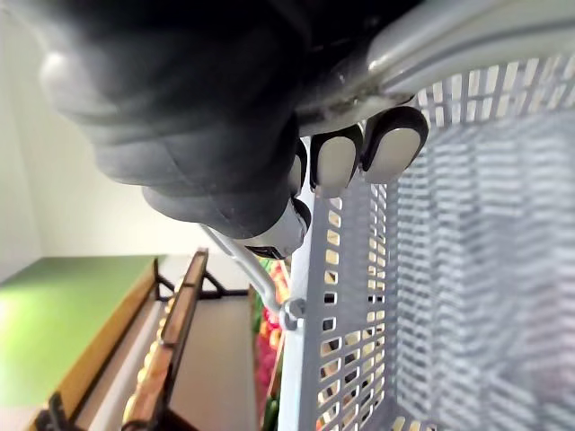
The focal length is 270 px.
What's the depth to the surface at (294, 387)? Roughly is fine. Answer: 16 cm
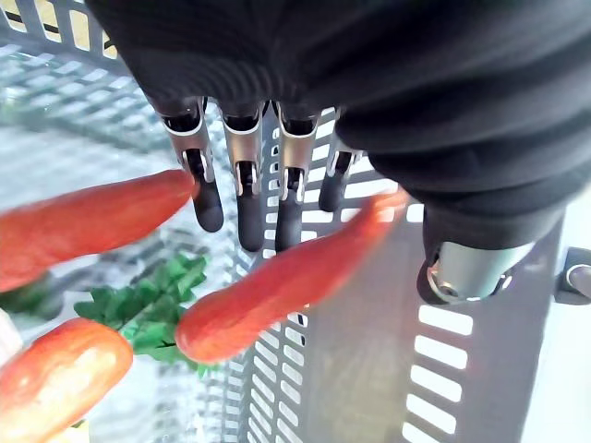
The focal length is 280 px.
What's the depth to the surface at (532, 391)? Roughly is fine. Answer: 10 cm
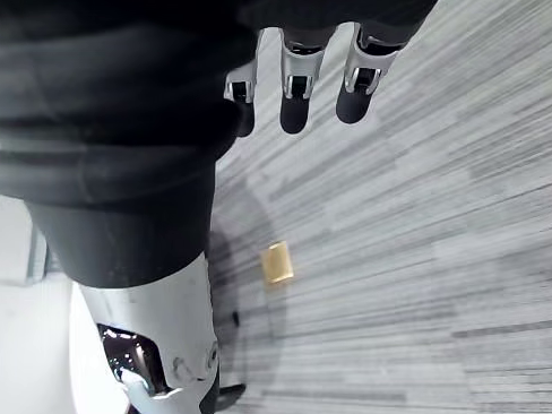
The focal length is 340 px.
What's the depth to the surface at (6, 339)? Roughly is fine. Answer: 118 cm
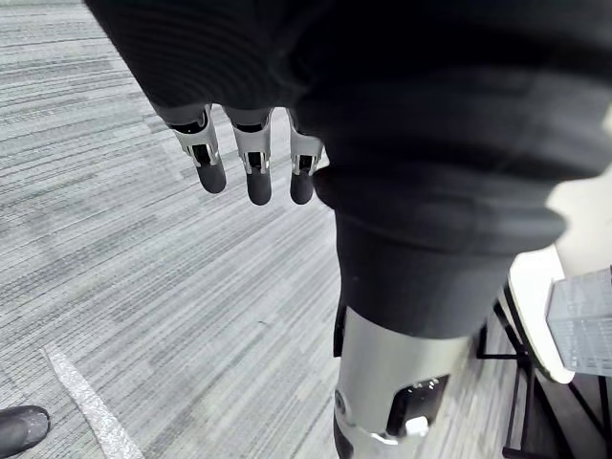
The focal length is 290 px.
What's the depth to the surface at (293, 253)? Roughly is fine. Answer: 80 cm
